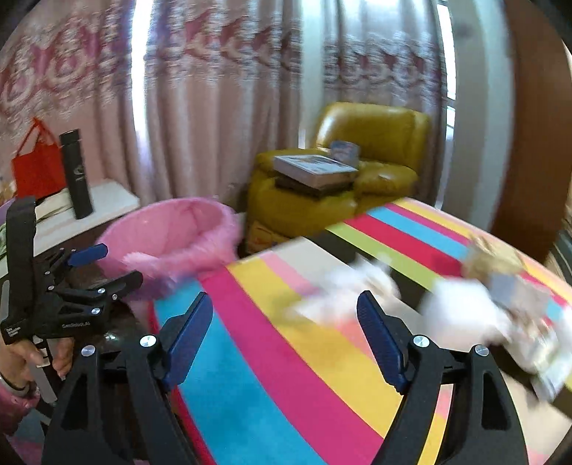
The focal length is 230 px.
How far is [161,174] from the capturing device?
3.061 ft

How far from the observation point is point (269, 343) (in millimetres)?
193

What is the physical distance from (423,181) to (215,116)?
57.44 inches

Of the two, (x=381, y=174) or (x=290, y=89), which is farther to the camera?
(x=290, y=89)

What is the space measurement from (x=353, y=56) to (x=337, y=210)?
4.862ft

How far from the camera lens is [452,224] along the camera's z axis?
15.47 inches

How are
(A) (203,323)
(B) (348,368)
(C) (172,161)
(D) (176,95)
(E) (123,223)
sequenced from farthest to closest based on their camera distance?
(C) (172,161)
(D) (176,95)
(E) (123,223)
(B) (348,368)
(A) (203,323)

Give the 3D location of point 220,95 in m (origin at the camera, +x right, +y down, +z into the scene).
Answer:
(-0.366, -0.775, 1.085)

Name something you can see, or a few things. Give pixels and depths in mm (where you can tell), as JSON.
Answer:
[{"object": "striped tablecloth", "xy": [283, 363], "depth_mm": 173}, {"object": "white side table", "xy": [106, 203], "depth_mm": 501}, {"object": "red bag", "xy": [33, 171]}, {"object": "black flask", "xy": [77, 178]}, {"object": "yellow armchair", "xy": [350, 178]}]

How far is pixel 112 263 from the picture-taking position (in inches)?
9.01

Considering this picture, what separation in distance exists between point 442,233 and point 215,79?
123.1 centimetres

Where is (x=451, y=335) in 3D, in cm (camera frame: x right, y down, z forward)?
(14.2, 8.7, 14.2)

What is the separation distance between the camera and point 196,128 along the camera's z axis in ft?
3.435

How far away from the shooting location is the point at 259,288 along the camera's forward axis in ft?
0.856

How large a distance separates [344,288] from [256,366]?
104mm

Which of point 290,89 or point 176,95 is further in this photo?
point 290,89

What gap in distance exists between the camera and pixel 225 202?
144.9 centimetres

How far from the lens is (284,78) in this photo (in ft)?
4.395
